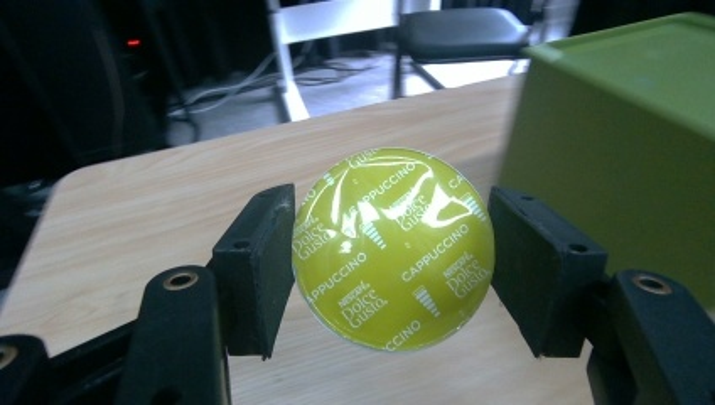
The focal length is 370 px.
What's the camera depth reading for the green lid at (x=624, y=152)? Tell me briefly. -> 18.0cm.
Tell me how far into the scene the spot at pixel (x=159, y=86) sits, measured from the camera. Answer in a sentence. -> The camera is 163.9cm from the spot at pixel (x=159, y=86).
If you measured straight from the green lid at (x=624, y=152) to the yellow-green coffee capsule at (x=393, y=248) with a ruler, what would you get? Answer in a sentence. -> I get 16.1cm.
Say the depth of the yellow-green coffee capsule at (x=393, y=248). Tell me briefly. -> 8.4cm from the camera.
What's the camera depth reading for the spot at pixel (x=208, y=44)? Tell me briefly. -> 169.3cm.
